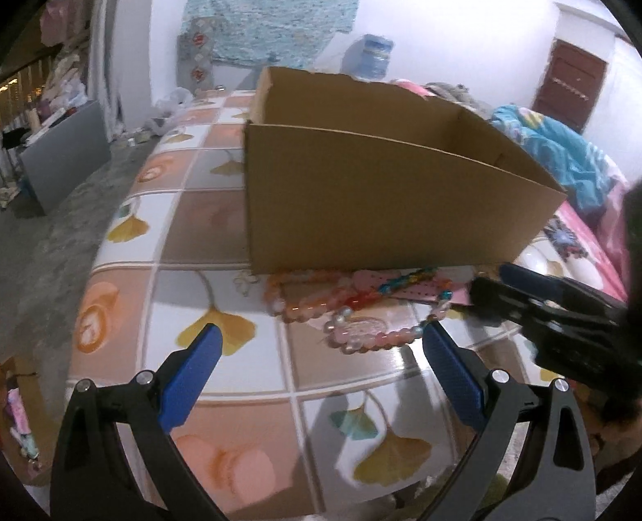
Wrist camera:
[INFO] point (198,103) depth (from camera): 42 centimetres.
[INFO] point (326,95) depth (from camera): 28 centimetres.
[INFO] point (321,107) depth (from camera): 29 centimetres.
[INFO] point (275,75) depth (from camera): 25 centimetres.
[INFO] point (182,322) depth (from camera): 15 centimetres.
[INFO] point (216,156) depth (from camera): 28 centimetres.
